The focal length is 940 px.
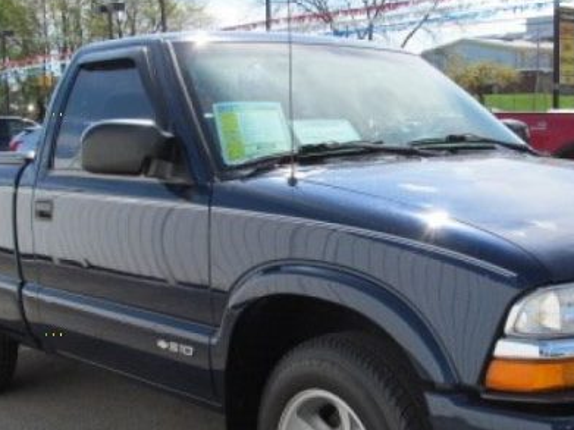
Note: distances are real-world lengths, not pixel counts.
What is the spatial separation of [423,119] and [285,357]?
138 cm

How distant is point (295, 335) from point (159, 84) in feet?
3.87

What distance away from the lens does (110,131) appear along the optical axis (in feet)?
11.6

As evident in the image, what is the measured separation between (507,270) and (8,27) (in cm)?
5763

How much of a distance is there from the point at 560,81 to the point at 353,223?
1840 centimetres

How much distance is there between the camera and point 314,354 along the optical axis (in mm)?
2993

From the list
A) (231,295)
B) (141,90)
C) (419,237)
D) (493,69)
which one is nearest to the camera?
(419,237)

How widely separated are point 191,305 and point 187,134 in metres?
0.66

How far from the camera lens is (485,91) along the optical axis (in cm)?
5668

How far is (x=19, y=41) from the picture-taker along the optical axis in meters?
56.0

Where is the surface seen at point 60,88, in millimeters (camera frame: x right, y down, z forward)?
(-1085, -605, 4618)

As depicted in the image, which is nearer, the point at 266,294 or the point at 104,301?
the point at 266,294

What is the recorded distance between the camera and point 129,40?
418 cm

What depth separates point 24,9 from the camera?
55.2 metres

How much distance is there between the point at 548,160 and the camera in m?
3.85

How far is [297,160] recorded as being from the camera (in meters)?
3.54

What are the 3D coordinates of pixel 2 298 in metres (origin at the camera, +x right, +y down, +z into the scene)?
(-1.43, 0.43, 4.80)

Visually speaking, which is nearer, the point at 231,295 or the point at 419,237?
the point at 419,237

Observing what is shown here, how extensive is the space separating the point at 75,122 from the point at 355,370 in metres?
2.21

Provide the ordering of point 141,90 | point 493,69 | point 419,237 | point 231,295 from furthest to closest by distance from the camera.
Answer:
point 493,69 > point 141,90 > point 231,295 > point 419,237

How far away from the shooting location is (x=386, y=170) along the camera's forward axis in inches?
132

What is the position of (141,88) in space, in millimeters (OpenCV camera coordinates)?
(-608, -529, 4012)
